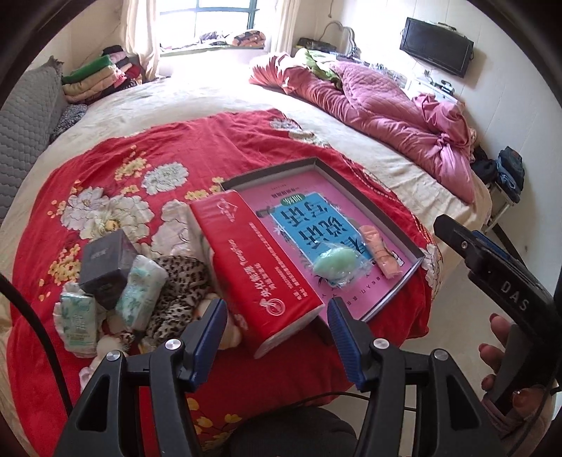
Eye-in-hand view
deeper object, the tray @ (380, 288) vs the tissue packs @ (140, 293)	the tray
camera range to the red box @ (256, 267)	20cm
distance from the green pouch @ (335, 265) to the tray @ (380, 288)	10cm
